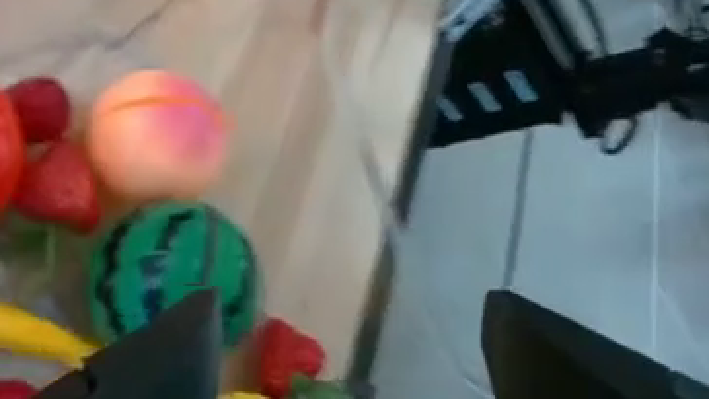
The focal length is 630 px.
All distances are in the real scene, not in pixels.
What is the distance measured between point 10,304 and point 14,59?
0.091 metres

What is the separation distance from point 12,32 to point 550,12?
1.721 ft

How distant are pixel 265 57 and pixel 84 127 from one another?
0.392 ft

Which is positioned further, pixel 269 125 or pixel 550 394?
pixel 269 125

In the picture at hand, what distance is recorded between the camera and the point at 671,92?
63.0cm

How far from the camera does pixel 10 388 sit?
0.200m

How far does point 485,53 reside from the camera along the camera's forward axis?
0.633 m

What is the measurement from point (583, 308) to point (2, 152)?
9.487 feet

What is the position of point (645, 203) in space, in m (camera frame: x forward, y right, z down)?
(3.705, 1.630, 0.023)

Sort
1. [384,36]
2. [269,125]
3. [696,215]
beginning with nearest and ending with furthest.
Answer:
[269,125] → [384,36] → [696,215]

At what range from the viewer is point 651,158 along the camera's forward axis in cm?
393.2

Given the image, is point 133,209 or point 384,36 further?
point 384,36

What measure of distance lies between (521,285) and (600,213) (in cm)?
97.9

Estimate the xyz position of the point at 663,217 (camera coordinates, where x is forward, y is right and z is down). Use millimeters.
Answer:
(3920, 1827, 106)

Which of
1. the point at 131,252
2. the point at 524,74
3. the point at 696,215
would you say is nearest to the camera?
the point at 131,252

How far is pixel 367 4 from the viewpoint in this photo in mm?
417

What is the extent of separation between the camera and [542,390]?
0.088 m

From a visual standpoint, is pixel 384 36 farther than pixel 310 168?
Yes

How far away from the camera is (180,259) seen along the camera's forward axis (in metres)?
0.202

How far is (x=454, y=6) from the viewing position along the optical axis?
49.9 centimetres

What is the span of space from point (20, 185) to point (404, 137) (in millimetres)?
276

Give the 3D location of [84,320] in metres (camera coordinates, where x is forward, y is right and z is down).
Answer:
(0.231, -0.103, 0.046)

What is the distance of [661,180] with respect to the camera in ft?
13.114
